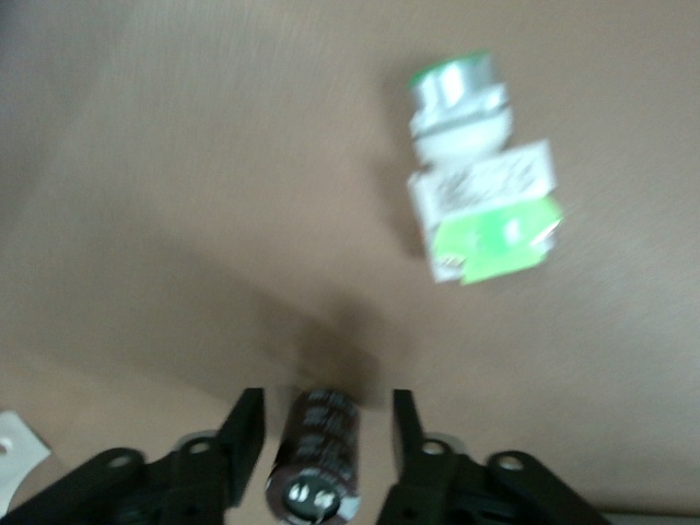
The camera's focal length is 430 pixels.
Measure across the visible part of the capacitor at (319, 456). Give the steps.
True size ~ 2.8 cm
Opposite edges: (277, 456), (358, 456)
Apparent size = 358 - 277 = 81 px
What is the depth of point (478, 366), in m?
0.166
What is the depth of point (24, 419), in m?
0.177
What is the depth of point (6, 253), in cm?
15.9
